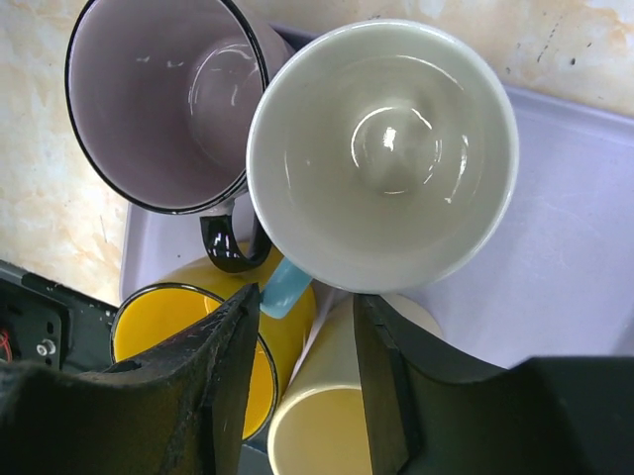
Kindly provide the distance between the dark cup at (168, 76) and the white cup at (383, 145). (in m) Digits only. 0.119
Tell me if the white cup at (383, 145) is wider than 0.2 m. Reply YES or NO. NO
